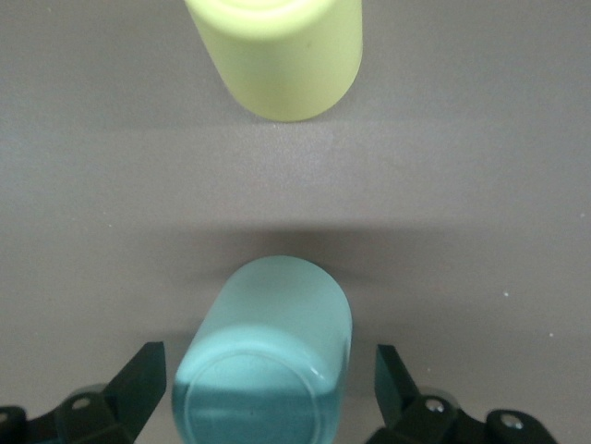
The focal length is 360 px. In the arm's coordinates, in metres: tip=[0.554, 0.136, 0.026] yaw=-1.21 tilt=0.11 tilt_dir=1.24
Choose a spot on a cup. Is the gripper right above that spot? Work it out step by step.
Cup: pixel (269, 361)
Going straight down, the gripper lands at: (274, 353)
Offset right in the image ≈ 0.006 m
Offset up in the image ≈ 0.020 m (measured in the arm's xy plane; from this camera angle, the point appears below the landing spot)
Image right, in the arm's axes = (cos(yaw), sin(yaw)) = (cos(-1.21), sin(-1.21)) = (0.353, -0.936)
Image up, in the arm's axes = (-sin(yaw), cos(yaw)) = (0.936, 0.353)
Move = offset right * image right + offset up * image up = 0.006 * (0.353, -0.936) + 0.020 * (0.936, 0.353) = (0.021, 0.001) m
Goal = tip + move = (0.554, 0.136) + (0.021, 0.001) = (0.575, 0.137) m
Distance to move = sqrt(0.021^2 + 0.001^2) = 0.021 m
Lined up (within 0.02 m)? 0.021 >= 0.02, so no
